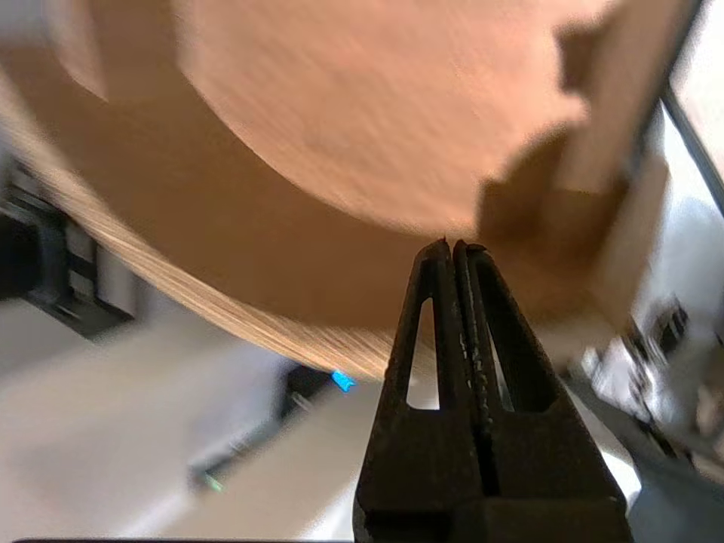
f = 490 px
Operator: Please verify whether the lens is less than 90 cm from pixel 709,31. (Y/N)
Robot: Y.
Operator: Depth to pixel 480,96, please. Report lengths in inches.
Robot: 8 in.
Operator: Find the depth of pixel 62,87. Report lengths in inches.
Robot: 11 in.
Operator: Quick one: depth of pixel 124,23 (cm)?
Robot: 27 cm.
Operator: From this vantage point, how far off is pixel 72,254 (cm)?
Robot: 46 cm.
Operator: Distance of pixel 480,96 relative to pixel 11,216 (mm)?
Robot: 444 mm.
